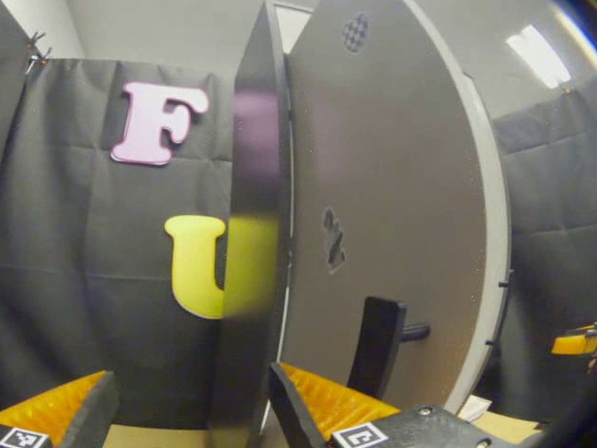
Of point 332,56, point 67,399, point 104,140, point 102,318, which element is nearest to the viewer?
point 67,399

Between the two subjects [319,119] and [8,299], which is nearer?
[319,119]

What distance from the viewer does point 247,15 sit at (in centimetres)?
176.5

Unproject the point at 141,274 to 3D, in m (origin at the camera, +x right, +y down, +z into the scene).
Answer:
(-0.397, 0.153, 0.690)

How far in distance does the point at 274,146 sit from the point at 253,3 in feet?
6.895

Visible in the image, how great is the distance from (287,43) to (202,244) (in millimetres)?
599

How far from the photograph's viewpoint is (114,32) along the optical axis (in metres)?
1.618

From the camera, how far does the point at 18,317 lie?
467mm

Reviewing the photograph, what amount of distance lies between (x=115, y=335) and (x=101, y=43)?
100.47 inches

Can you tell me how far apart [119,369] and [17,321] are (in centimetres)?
30.8

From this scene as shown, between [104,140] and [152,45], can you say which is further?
[152,45]

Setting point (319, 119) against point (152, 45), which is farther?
point (152, 45)

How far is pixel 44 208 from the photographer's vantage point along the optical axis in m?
0.570

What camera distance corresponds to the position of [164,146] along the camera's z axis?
805 millimetres

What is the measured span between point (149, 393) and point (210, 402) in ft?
0.583

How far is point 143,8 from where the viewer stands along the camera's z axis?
146.1 centimetres

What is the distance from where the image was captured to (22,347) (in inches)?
17.91

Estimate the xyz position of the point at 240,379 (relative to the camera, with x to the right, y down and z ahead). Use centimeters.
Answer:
(-6.6, 26.5, 39.8)

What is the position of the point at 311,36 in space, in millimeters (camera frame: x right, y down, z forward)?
(44, -272, 331)

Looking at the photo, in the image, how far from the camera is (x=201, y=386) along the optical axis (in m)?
0.707

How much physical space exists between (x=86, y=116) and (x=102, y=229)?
1.352ft

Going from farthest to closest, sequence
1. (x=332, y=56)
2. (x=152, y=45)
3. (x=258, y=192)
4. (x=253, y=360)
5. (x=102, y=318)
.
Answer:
(x=152, y=45) → (x=102, y=318) → (x=258, y=192) → (x=253, y=360) → (x=332, y=56)

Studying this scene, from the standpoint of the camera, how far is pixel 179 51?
205.8 cm
